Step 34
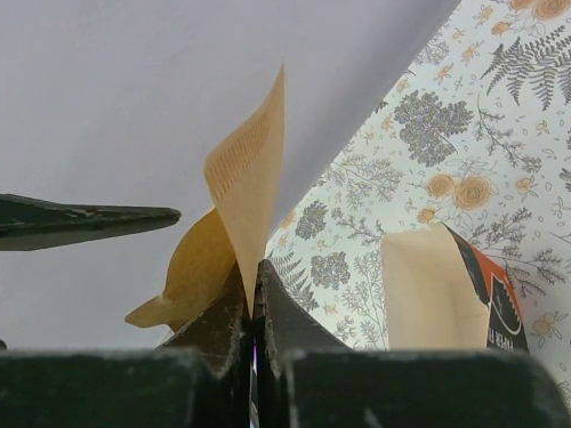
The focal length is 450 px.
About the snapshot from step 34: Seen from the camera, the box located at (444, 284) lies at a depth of 34.6 centimeters.
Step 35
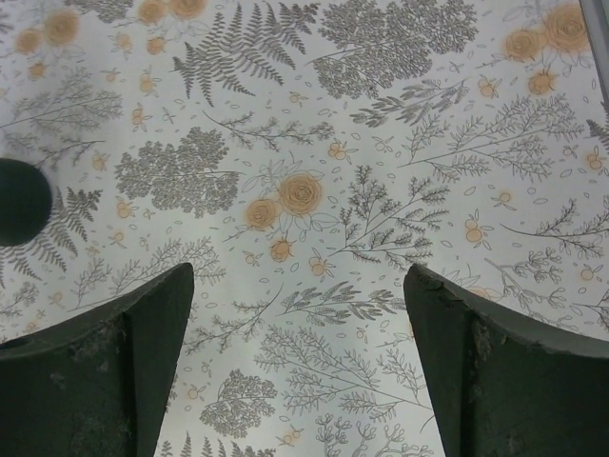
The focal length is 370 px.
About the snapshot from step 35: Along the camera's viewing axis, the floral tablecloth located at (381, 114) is 34.4 centimeters out.
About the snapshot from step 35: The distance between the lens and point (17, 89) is 40.4 centimeters.
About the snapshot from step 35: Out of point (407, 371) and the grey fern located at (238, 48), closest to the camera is point (407, 371).
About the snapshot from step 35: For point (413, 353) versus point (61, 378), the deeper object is point (413, 353).
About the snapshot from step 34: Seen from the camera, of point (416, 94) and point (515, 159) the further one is point (416, 94).
